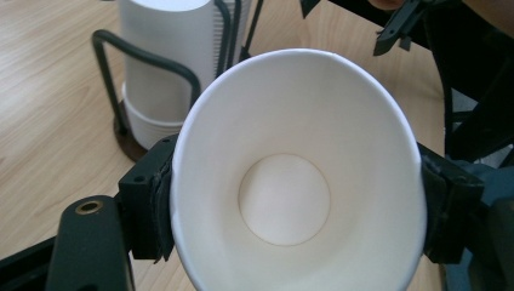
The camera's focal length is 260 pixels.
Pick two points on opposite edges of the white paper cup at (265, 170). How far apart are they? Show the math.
Actual span: about 6.9 cm
Endpoints: (173, 170), (420, 170)
Span in the image = 420 - 173 = 247 px
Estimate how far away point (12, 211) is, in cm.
20.4
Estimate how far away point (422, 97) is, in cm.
40.4
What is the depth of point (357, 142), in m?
0.093
